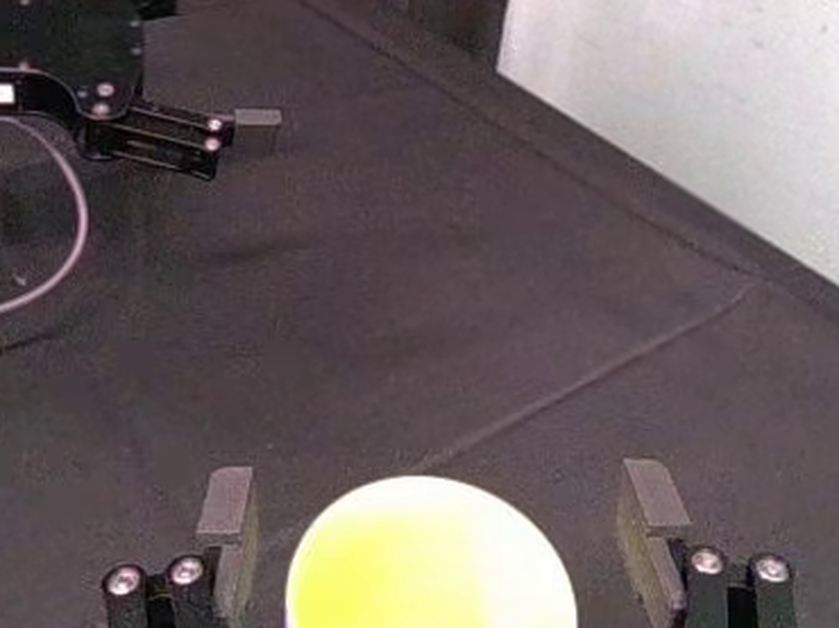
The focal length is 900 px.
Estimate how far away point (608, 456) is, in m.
0.35
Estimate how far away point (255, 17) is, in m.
0.68
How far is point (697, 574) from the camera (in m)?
0.15
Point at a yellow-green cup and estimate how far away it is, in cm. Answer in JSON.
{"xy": [420, 579], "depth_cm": 22.1}
